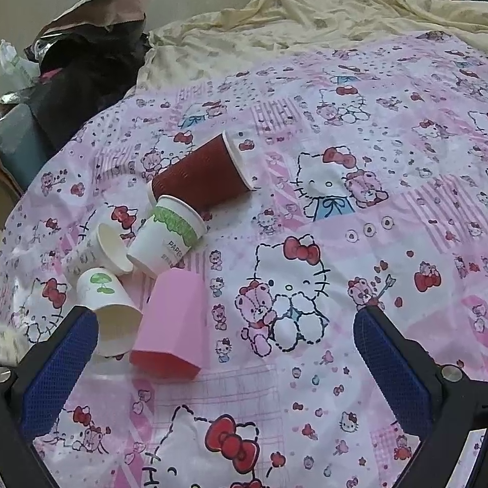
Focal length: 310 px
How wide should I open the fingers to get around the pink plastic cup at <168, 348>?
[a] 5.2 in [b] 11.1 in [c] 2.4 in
c
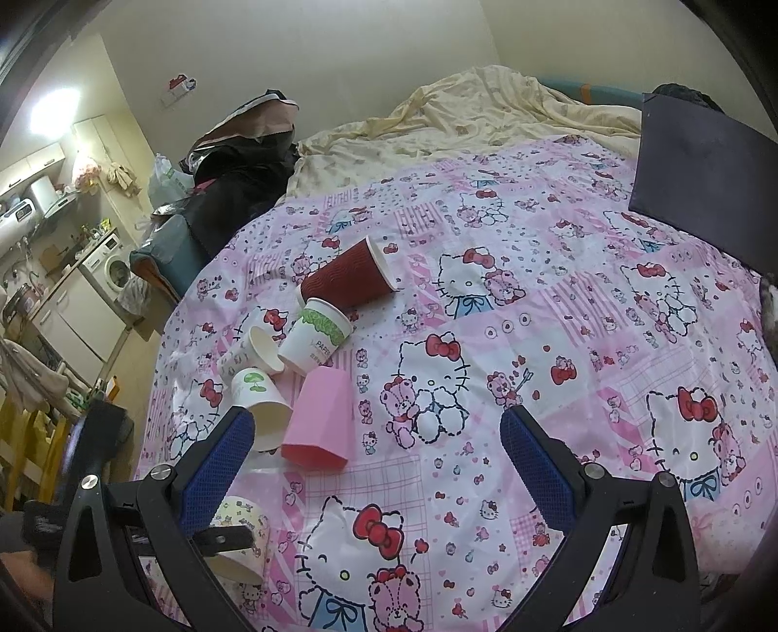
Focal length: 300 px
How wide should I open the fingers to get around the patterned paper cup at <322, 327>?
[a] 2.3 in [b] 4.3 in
a
